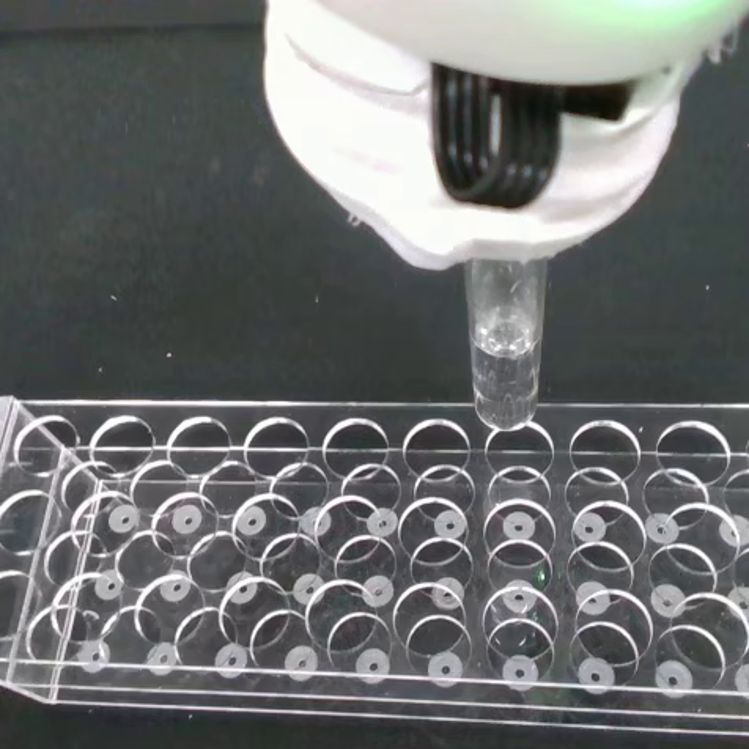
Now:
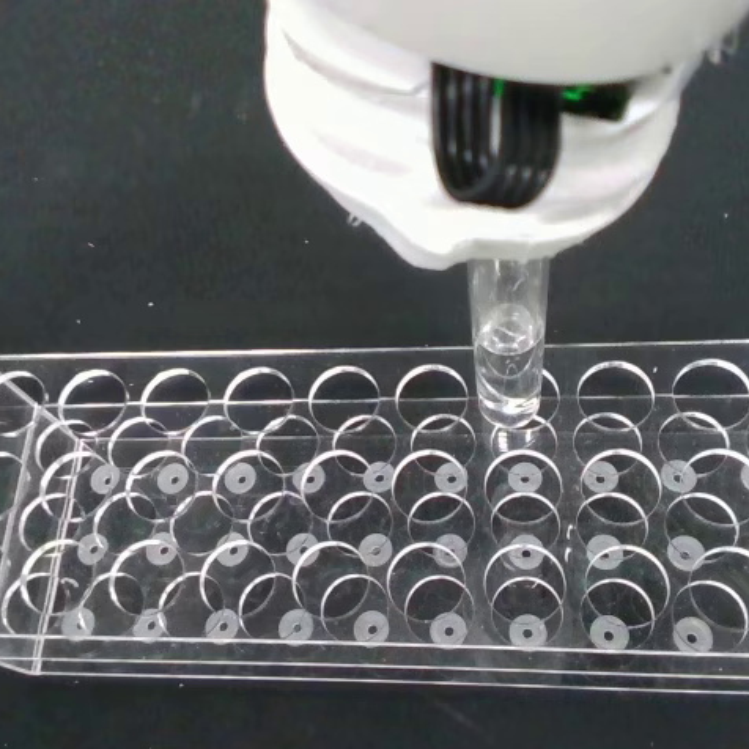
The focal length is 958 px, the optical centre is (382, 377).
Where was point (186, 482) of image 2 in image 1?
[200, 523]
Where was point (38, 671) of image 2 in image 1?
[54, 699]
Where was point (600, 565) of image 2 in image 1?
[588, 610]
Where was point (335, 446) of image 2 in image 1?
[344, 492]
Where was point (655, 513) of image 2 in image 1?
[640, 562]
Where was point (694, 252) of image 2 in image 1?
[678, 320]
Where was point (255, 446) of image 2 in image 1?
[269, 490]
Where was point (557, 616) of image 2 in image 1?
[548, 655]
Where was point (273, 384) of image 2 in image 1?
[289, 433]
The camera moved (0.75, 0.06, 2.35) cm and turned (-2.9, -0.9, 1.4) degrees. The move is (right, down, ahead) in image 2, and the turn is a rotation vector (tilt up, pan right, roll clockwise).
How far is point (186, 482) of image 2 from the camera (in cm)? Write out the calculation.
In image 1: (200, 523)
Lens distortion: small
With the camera's turn undone = (200, 523) rotated by (2.9, 0.9, -1.4) degrees = (220, 478)
Disparity in x = 220 - 186 = 34 px
Pixels from centre = 220 - 382 = -162 px
Depth = (focal length × move right - pixels from centre × move ahead) / disparity = (958 × 0.75 - (-162) × 2.35) / 34 = (718.5 - (-380.7)) / 34 = 1099.2 / 34 = 32.3 cm
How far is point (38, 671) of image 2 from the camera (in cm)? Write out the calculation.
In image 1: (54, 699)
Lens distortion: small
With the camera's turn undone = (54, 699) rotated by (2.9, 0.9, -1.4) degrees = (83, 652)
Disparity in x = 83 - 38 = 45 px
Pixels from centre = 83 - 382 = -299 px
Depth = (focal length × move right - pixels from centre × move ahead) / disparity = (958 × 0.75 - (-299) × 2.35) / 45 = (718.5 - (-702.65)) / 45 = 1421.15 / 45 = 31.6 cm
